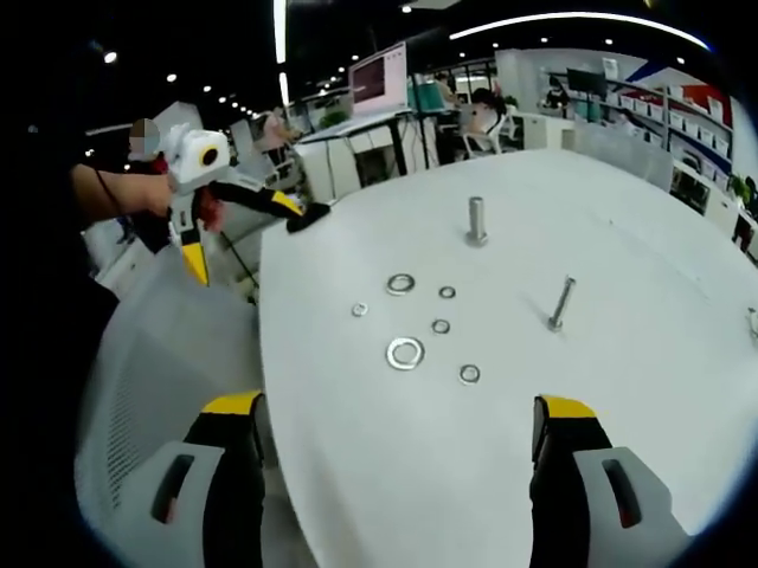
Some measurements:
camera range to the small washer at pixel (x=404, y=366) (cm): 21
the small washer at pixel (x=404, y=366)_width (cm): 3
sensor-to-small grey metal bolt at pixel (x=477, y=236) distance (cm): 31
